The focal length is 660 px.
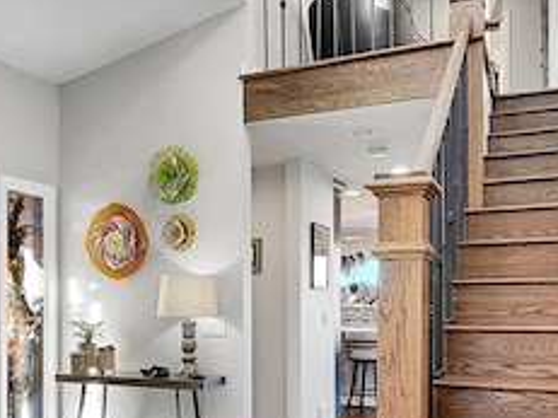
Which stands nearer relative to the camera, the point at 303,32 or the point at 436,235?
the point at 436,235

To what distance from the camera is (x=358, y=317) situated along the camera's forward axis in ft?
26.4

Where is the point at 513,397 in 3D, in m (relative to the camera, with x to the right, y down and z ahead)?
(0.83, 0.67, 2.27)

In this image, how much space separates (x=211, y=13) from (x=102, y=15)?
0.67 metres

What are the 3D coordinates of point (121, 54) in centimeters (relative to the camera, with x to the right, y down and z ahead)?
(-102, -97, 449)

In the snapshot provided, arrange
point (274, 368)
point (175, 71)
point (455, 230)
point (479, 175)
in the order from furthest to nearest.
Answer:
point (274, 368), point (175, 71), point (479, 175), point (455, 230)

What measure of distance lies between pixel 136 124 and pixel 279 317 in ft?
6.13

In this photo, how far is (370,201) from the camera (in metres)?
7.91

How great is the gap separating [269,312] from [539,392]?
321 cm

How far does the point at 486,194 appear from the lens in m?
3.72

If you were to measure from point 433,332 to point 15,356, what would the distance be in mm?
3001

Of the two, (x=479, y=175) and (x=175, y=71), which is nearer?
(x=479, y=175)

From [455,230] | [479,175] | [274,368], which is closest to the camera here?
[455,230]

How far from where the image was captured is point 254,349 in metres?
5.36

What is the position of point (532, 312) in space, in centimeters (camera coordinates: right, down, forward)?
(106, 45, 274)

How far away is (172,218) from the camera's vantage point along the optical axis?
4236mm

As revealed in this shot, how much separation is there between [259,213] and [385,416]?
3.57 metres

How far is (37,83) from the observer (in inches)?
180

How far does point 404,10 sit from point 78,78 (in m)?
2.31

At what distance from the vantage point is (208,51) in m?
4.32

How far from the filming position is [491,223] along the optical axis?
3.35 metres

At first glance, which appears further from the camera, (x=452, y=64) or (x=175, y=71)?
(x=175, y=71)

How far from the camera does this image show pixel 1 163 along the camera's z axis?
4.22 m
